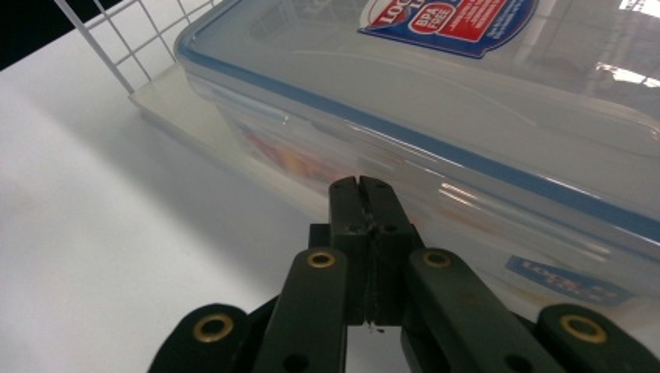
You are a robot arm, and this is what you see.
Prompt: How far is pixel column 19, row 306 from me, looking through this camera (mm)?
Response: about 173 mm

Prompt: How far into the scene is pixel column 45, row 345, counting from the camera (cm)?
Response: about 15.9 cm

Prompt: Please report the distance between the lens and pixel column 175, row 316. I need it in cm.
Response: about 15.7 cm

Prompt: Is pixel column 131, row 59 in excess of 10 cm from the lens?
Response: yes

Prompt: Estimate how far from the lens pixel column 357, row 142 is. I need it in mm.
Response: about 103 mm

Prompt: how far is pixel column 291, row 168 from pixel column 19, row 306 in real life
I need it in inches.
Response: about 6.2 in

